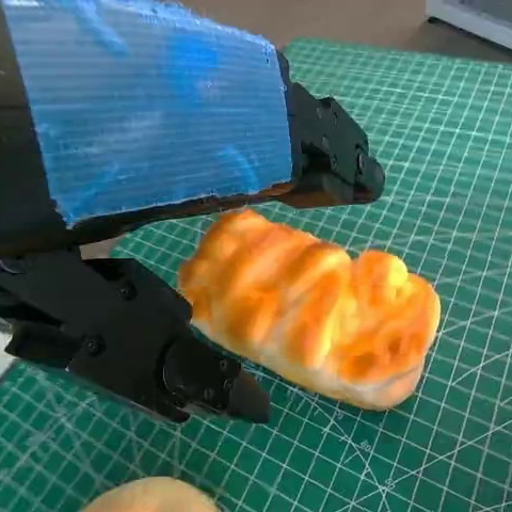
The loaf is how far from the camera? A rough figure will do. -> 0.15 meters
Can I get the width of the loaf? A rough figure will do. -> 0.05 meters
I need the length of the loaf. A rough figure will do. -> 0.10 meters
